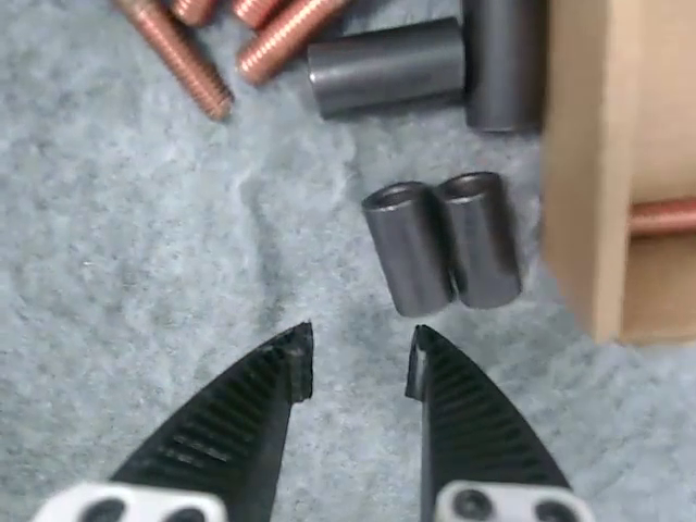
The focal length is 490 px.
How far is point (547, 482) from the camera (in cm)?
7.9
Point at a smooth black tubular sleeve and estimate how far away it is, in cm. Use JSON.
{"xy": [411, 62], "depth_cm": 10.9}
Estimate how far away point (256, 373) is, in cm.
10.7
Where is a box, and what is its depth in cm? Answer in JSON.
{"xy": [620, 129], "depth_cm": 8.7}
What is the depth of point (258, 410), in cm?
9.7
